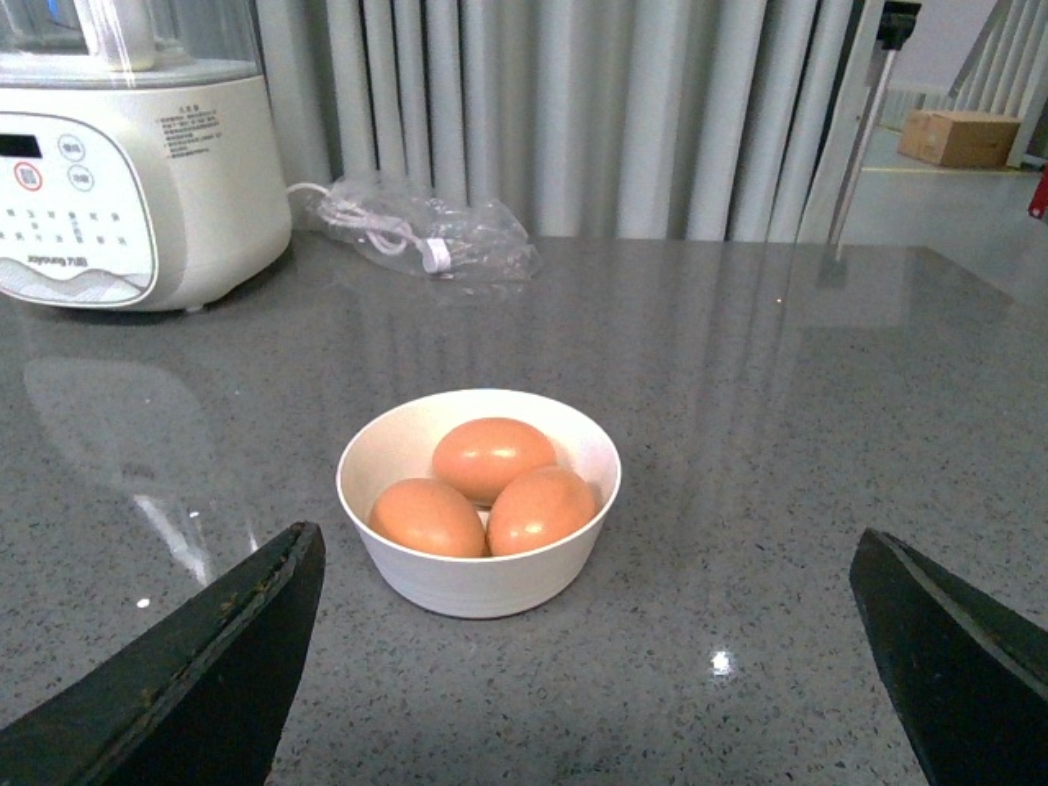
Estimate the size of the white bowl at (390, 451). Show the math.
True span: about 11.4 cm
Edges: (371, 554), (608, 435)
Span in pixels = sqrt((608 - 371)^2 + (554 - 435)^2) = 265 px
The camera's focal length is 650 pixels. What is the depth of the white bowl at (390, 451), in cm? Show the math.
Depth = focal length * true span / span in pixels = 650 * 11.4 / 265 = 28.0 cm
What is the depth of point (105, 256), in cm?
45.5
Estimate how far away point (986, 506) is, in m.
0.325
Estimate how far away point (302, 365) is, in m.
0.450
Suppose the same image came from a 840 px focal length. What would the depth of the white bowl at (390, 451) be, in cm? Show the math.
Depth = focal length * true span / span in pixels = 840 * 11.4 / 265 = 36.1 cm
